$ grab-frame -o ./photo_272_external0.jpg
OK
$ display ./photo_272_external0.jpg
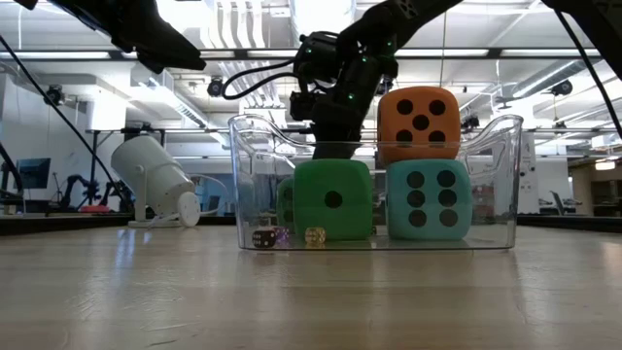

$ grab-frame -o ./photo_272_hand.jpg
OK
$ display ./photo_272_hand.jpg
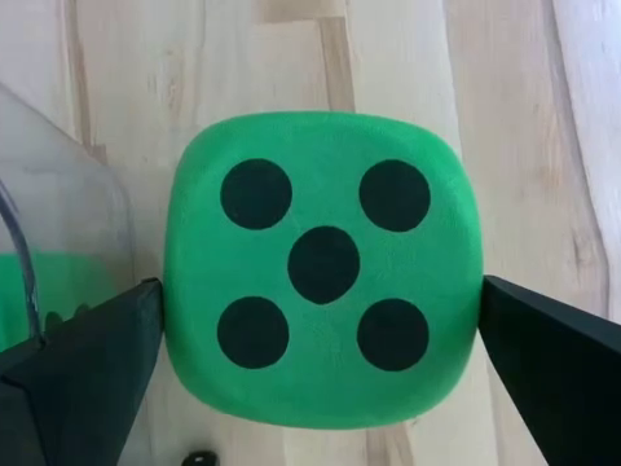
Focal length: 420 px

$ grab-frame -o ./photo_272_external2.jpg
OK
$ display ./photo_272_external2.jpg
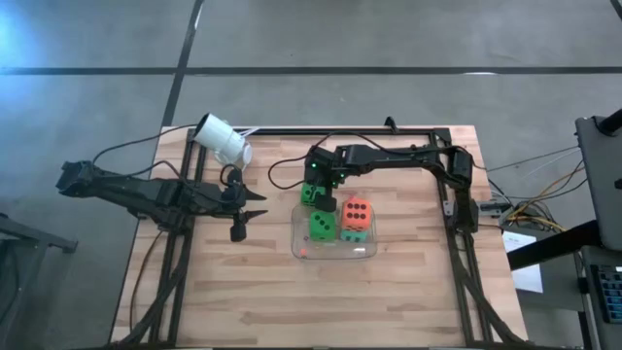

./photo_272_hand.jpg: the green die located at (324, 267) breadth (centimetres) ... 7.6
